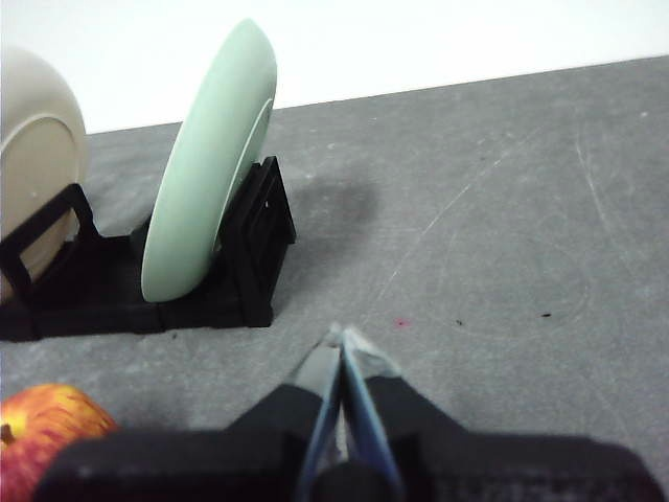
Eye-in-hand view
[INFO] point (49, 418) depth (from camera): 20.0 cm.
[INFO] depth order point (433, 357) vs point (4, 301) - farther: Point (4, 301).
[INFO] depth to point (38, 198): 35.5 cm.
